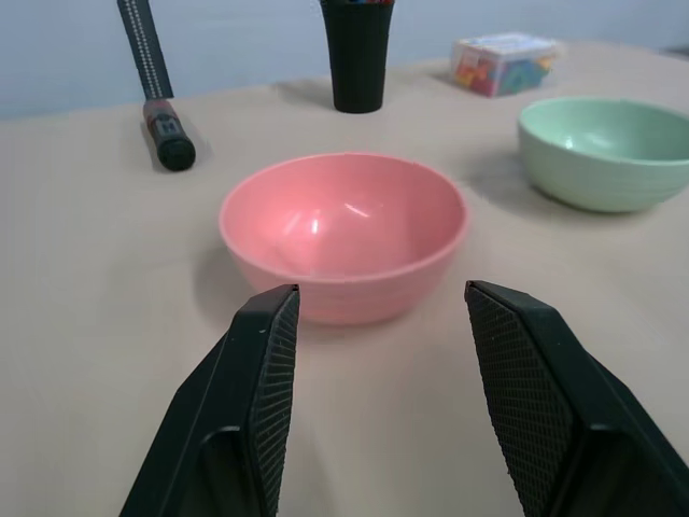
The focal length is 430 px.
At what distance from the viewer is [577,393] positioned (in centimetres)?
6.0

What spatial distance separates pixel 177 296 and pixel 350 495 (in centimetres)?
16.5

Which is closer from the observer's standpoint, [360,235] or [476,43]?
[360,235]

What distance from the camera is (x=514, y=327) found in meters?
0.075

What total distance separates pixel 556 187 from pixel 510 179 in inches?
2.19

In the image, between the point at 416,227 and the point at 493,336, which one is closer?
the point at 493,336

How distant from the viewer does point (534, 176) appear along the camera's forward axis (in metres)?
0.329

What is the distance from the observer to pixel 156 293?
0.271 metres

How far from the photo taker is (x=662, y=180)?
0.278 metres

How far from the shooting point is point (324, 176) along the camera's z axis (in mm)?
295

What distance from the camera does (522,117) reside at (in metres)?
0.337

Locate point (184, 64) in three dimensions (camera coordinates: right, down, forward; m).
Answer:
(-0.305, -0.373, 0.797)

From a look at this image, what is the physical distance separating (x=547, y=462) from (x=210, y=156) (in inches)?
17.52

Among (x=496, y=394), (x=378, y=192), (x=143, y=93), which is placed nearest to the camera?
(x=496, y=394)

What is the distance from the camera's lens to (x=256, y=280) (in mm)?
217

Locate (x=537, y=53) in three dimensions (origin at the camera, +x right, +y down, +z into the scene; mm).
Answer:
(253, -275, 556)

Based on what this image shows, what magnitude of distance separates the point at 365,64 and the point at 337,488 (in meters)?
0.457
